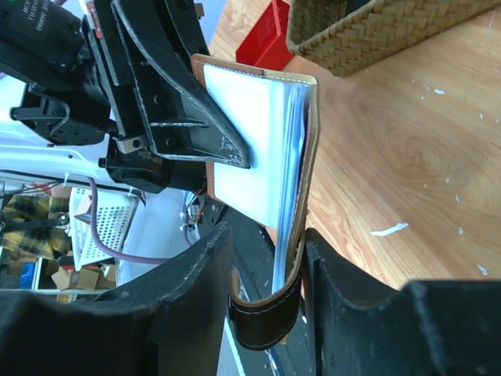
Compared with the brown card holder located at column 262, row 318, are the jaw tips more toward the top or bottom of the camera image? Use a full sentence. The jaw tips are nearer the top of the camera image than the brown card holder located at column 262, row 318.
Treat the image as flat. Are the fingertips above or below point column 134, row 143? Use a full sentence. In the image, the fingertips are below point column 134, row 143.
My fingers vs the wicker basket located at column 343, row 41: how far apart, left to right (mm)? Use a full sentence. The left/right displacement of the wicker basket relative to the tool tip is 55 mm right.
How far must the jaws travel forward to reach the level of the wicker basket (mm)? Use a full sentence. The wicker basket lies ahead of the gripper tips, along the gripper axis, by 180 mm.
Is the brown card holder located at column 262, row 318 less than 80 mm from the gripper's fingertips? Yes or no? Yes.
